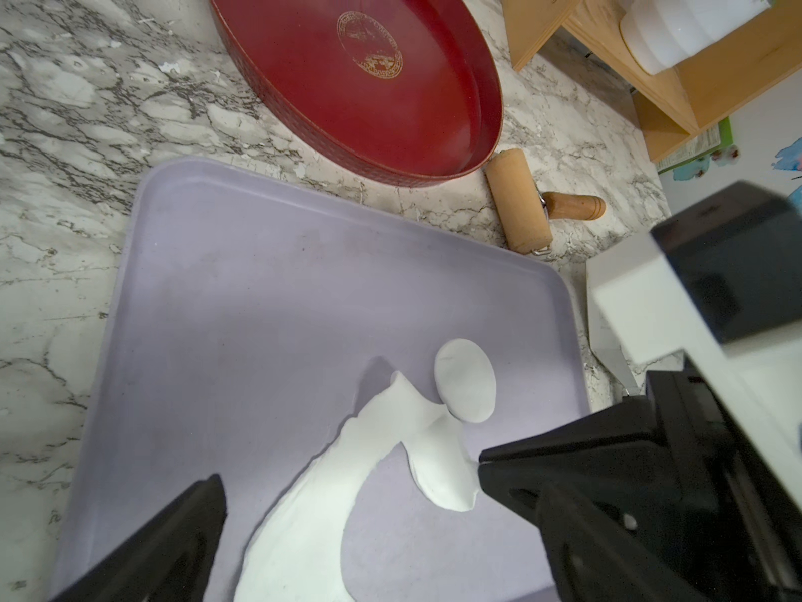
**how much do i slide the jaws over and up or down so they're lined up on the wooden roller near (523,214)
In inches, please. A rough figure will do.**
6 to the right; 1 up

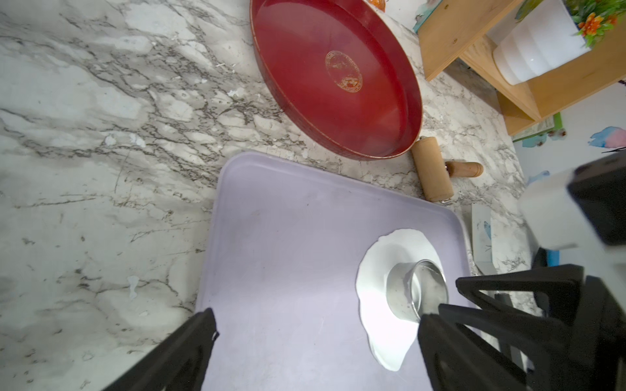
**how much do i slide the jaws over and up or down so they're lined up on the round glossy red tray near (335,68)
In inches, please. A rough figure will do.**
1 to the right; 4 up

